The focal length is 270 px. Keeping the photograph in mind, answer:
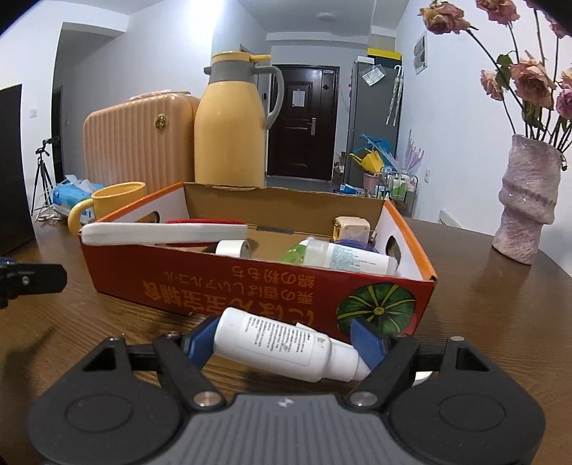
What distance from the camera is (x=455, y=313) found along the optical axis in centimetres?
24.3

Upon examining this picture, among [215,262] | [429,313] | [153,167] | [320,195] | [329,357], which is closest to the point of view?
[329,357]

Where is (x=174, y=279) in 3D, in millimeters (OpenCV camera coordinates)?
(-90, 17, 201)

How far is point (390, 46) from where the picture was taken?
2.44 metres

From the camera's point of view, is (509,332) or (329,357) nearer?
(329,357)

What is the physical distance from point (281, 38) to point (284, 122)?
5.214 feet

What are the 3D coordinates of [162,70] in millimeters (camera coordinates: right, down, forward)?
(-1372, -2078, 2154)

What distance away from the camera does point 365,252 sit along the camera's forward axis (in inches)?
8.95

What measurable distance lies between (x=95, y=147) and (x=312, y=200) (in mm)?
506

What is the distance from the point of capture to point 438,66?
3.914 feet

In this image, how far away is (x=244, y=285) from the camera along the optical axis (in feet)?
0.62

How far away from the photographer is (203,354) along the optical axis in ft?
0.35

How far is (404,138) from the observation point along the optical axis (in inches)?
87.06

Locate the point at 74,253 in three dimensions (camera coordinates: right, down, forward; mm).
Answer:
(-327, -8, 312)

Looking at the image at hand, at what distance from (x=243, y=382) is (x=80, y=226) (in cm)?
35.9

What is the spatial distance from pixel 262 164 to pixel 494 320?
0.46m

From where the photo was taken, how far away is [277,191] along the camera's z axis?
38.3 centimetres

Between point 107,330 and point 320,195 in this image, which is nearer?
point 107,330

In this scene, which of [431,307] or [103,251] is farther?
[431,307]

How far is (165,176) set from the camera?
1.513 feet

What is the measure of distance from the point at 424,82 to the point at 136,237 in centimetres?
222.0

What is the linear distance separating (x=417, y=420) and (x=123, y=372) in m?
0.08

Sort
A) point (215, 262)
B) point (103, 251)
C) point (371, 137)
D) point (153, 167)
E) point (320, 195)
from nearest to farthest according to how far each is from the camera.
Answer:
1. point (215, 262)
2. point (103, 251)
3. point (320, 195)
4. point (153, 167)
5. point (371, 137)
